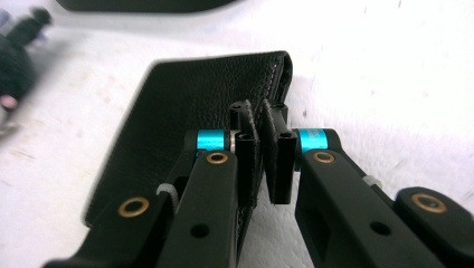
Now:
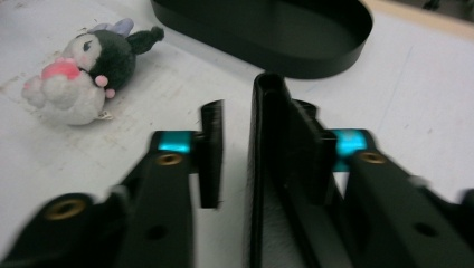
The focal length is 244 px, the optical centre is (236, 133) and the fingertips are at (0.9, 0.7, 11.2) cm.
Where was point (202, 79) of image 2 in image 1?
[111, 52]
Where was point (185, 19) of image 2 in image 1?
out of view
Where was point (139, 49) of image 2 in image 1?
[21, 41]
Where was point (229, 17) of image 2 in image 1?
out of view
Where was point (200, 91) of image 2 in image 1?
[109, 65]
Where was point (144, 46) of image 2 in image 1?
[27, 35]
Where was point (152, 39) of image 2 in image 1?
[36, 25]
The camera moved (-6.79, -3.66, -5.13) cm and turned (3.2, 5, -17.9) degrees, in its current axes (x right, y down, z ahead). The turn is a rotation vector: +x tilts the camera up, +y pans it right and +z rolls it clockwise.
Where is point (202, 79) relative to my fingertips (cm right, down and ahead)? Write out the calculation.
Match in image 1: (111, 52)
Lens distortion: small
With the camera's turn undone = (111, 52) rotated by (-3.2, -5, 17.9) degrees = (117, 25)
Parallax in x = 117 − 202 = -85 px
Pixels from centre = 117 − 236 = -119 px
Depth = (focal length × move right − pixels from centre × move ahead) ÷ parallax = (244 × (-6.79) − (-119) × (-5.13)) ÷ (-85) = (-1656.76 − 610.47) ÷ (-85) = -2267.23 ÷ (-85) = 26.7 cm
Right of the camera = (x − centre x) × depth ÷ focal length = (202 − 236) × 26.7 ÷ 244 = -3.7 cm
Down from the camera = (y − centre y) × depth ÷ focal length = (79 − 133) × 26.7 ÷ 244 = -5.9 cm
Offset = (right, down, depth) − fingertips = (-3.7, -5.9, 26.7) − (0.9, 0.7, 11.2) = (-4.6, -6.6, 15.5) cm
Between the fingers? no
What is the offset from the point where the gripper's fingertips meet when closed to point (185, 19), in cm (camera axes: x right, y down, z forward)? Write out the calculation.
Match in image 1: out of view, so can't triangulate
Depth by eye ≈ 28.4 cm
Right of the camera = (x − centre x) × depth ÷ focal length = (185 − 236) × 28.4 ÷ 244 = -5.9 cm
Down from the camera = (y − centre y) × depth ÷ focal length = (19 − 133) × 28.4 ÷ 244 = -13.3 cm
Offset = (right, down, depth) − fingertips = (-5.9, -13.3, 28.4) − (0.9, 0.7, 11.2) = (-6.8, -14.0, 17.2) cm
Between the fingers? no
